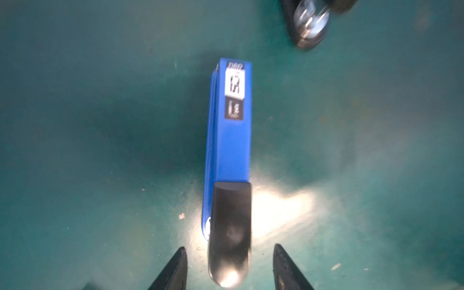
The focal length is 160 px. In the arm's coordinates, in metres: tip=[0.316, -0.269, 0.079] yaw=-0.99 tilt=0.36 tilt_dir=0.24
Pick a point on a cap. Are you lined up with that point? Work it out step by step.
Cap: pixel (230, 226)
Where the gripper would land: (225, 240)
Gap right in the image ≈ 0.003 m
Gap up in the image ≈ 0.008 m
Image right, in the arm's axes = (cos(yaw), sin(yaw)) = (cos(-0.99), sin(-0.99)) = (0.549, -0.836)
Image up, in the arm's axes = (-sin(yaw), cos(yaw)) = (0.836, 0.549)
Move = gap right * image right + gap up * image up = 0.003 * (0.549, -0.836) + 0.008 * (0.836, 0.549) = (0.008, 0.002) m
Goal = tip + move = (0.316, -0.269) + (0.008, 0.002) = (0.324, -0.267) m
Distance to move = sqrt(0.008^2 + 0.002^2) = 0.008 m
Lined up (within 0.02 m)? 0.008 < 0.02, so yes
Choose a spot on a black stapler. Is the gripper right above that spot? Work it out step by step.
Black stapler: pixel (311, 22)
Where the gripper would land: (225, 240)
Gap right in the image ≈ 0.079 m
Gap up in the image ≈ 0.151 m
Image right, in the arm's axes = (cos(yaw), sin(yaw)) = (cos(-0.99), sin(-0.99)) = (0.549, -0.836)
Image up, in the arm's axes = (-sin(yaw), cos(yaw)) = (0.836, 0.549)
Move = gap right * image right + gap up * image up = 0.079 * (0.549, -0.836) + 0.151 * (0.836, 0.549) = (0.170, 0.017) m
Goal = tip + move = (0.316, -0.269) + (0.170, 0.017) = (0.486, -0.252) m
Distance to move = sqrt(0.170^2 + 0.017^2) = 0.171 m
Lined up (within 0.02 m)? 0.171 >= 0.02, so no
